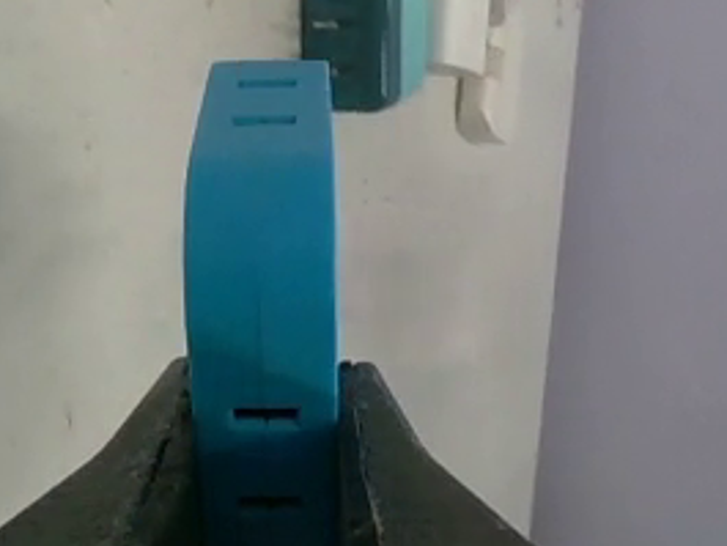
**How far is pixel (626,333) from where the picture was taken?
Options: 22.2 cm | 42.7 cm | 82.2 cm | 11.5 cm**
82.2 cm

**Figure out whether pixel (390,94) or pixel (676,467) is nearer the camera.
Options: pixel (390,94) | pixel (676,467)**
pixel (390,94)

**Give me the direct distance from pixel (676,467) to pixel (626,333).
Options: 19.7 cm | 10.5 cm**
10.5 cm

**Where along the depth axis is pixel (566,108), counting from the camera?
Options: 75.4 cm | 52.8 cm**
75.4 cm

